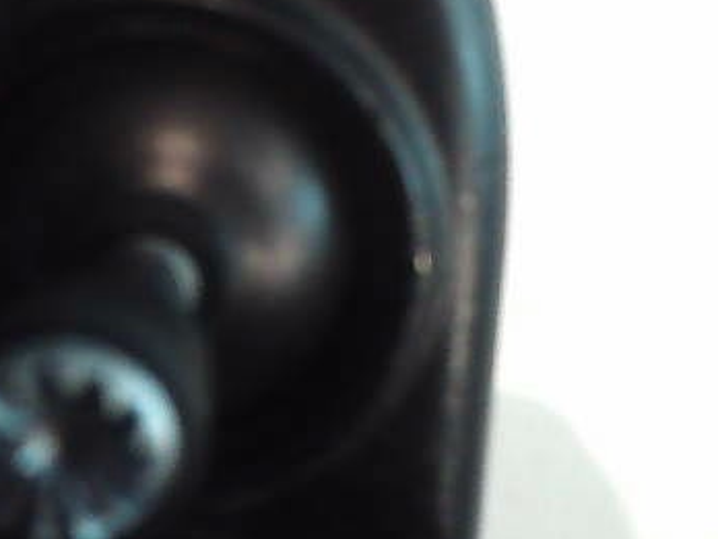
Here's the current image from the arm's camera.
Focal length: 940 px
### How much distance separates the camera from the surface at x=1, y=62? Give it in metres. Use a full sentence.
The range from the camera to the surface at x=1, y=62 is 0.058 metres.

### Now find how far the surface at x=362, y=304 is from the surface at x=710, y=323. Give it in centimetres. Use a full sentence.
Measured point to point, the surface at x=710, y=323 and the surface at x=362, y=304 are 5.1 centimetres apart.

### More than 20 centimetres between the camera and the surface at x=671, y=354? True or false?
false

